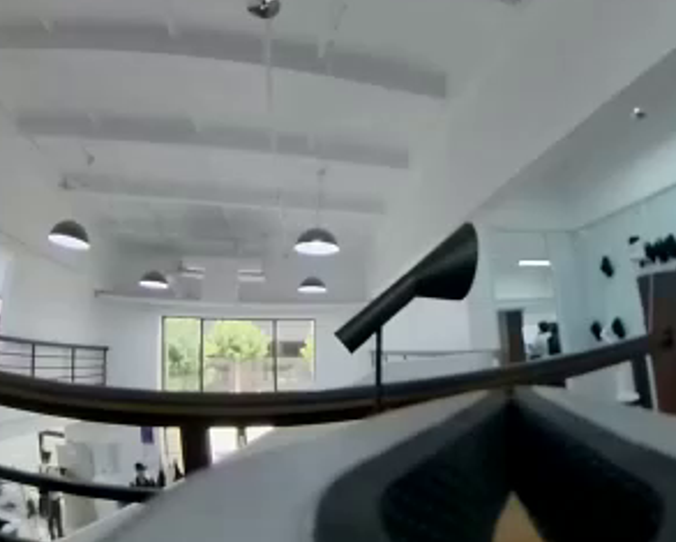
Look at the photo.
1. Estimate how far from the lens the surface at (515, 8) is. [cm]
About 222.6 cm from the camera.
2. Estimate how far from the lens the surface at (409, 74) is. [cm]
About 348.3 cm from the camera.
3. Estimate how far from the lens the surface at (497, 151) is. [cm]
About 258.0 cm from the camera.
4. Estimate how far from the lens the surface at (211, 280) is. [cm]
About 727.9 cm from the camera.
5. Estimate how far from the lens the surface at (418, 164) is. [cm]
About 469.3 cm from the camera.
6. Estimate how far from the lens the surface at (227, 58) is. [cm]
About 333.6 cm from the camera.
